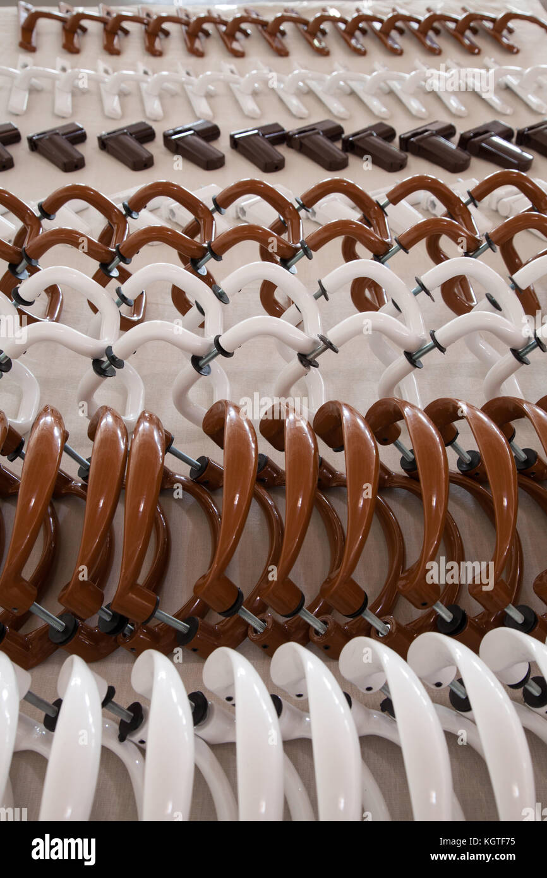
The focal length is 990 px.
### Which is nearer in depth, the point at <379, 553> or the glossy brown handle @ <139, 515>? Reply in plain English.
Comparing the point at <379, 553> and the glossy brown handle @ <139, 515>, the smaller distance from the camera belongs to the glossy brown handle @ <139, 515>.

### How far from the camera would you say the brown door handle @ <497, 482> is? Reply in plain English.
The image puts the brown door handle @ <497, 482> at a depth of 60.3 cm.

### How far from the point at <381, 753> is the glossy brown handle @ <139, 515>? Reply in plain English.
Going straight from the glossy brown handle @ <139, 515> to the point at <381, 753> covers 21.4 cm.

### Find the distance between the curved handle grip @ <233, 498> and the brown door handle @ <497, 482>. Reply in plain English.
Straight-line distance, the curved handle grip @ <233, 498> to the brown door handle @ <497, 482>: 16.1 cm.

